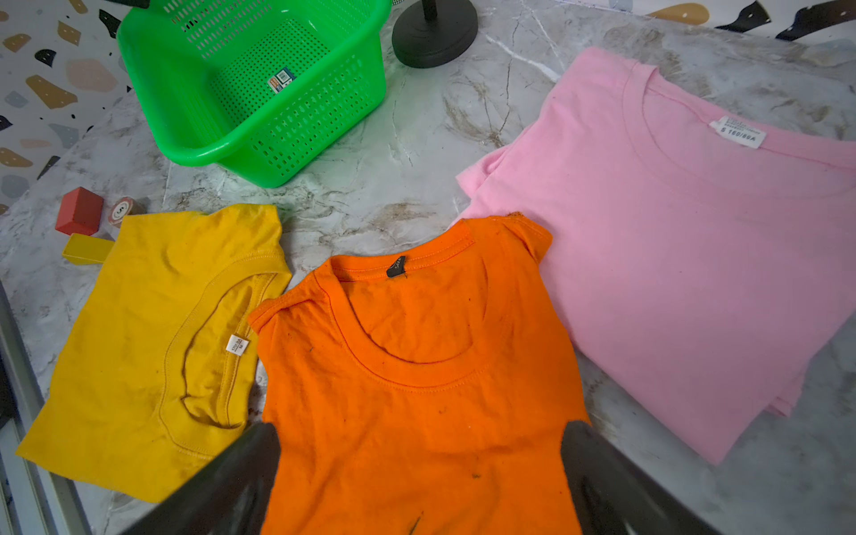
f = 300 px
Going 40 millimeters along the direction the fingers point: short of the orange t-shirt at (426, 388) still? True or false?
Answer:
True
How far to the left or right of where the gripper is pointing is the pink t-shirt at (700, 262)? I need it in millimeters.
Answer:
Right: 209 millimeters
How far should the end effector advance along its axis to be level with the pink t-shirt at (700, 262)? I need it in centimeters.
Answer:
14 centimeters
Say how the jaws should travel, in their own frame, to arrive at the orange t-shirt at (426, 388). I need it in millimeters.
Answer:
Right: 2 millimeters, down: 93 millimeters and forward: 103 millimeters
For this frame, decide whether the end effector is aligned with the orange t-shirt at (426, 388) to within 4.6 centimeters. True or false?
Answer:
False
